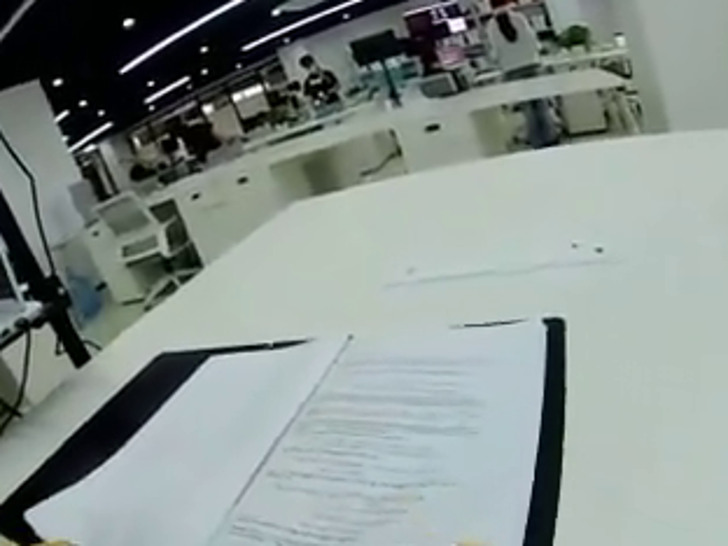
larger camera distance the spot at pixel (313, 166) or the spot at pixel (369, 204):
The spot at pixel (313, 166)
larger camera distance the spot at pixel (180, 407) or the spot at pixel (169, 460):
The spot at pixel (180, 407)
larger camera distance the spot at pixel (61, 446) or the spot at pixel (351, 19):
The spot at pixel (351, 19)
